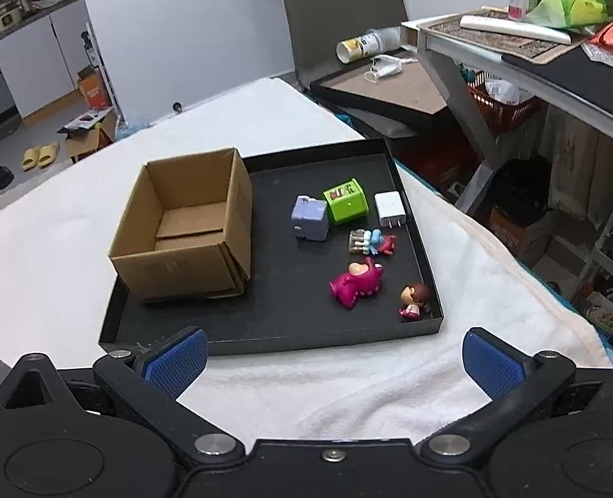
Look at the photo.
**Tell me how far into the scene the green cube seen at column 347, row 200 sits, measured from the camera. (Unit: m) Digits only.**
0.493

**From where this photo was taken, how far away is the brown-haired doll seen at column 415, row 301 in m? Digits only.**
0.405

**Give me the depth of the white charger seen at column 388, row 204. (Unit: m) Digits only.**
0.507

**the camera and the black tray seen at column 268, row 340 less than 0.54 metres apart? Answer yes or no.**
Yes.

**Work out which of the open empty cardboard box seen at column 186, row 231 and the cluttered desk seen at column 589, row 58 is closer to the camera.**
cluttered desk

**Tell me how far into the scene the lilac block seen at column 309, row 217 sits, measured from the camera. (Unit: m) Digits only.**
0.485

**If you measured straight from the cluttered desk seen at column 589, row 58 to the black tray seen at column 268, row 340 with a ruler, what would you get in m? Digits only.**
0.512

